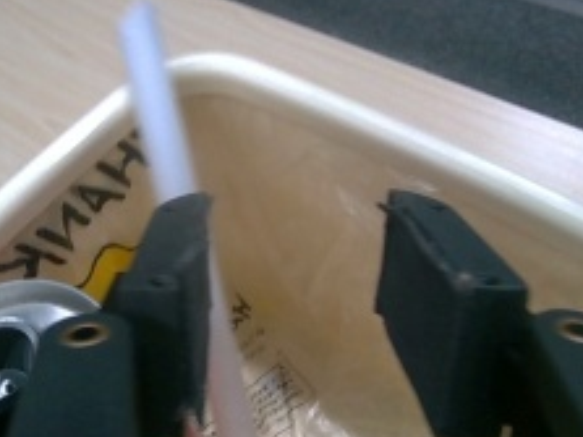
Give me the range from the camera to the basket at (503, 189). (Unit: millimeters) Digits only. 136
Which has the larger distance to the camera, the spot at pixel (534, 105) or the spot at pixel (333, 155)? spot at pixel (534, 105)
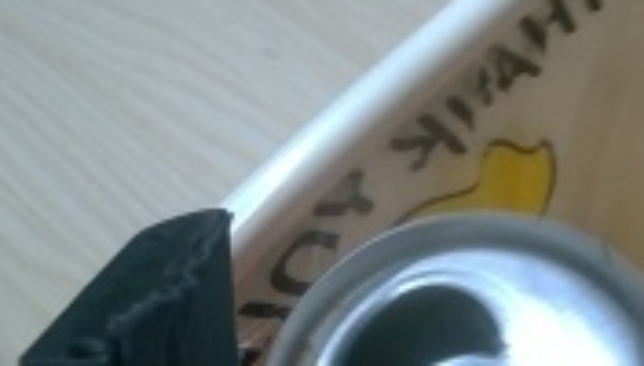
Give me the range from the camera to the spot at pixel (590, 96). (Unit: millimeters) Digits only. 191
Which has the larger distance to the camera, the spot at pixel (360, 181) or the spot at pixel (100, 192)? spot at pixel (100, 192)
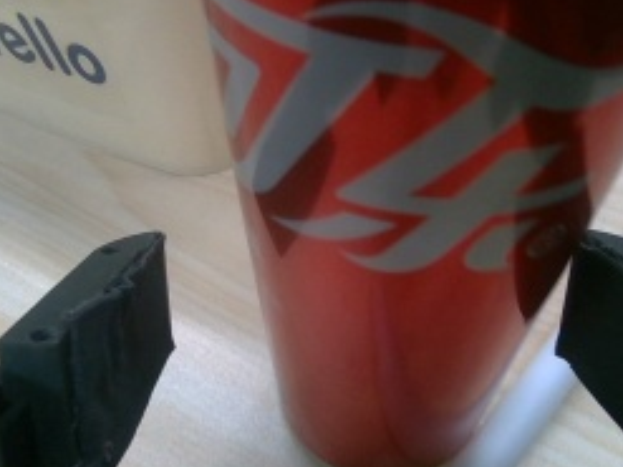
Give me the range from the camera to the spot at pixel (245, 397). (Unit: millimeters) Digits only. 157
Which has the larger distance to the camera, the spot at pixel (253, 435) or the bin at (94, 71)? bin at (94, 71)
